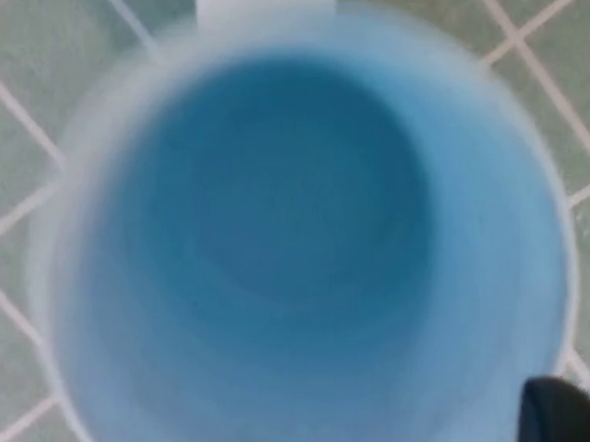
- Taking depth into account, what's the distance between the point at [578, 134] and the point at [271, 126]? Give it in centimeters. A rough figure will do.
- around 9 centimeters
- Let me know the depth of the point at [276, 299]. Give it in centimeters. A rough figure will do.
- around 28 centimeters
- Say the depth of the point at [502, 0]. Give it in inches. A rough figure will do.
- around 11 inches
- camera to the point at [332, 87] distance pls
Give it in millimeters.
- around 271 millimeters
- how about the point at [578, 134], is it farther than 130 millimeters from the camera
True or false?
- true
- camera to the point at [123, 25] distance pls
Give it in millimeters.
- around 266 millimeters
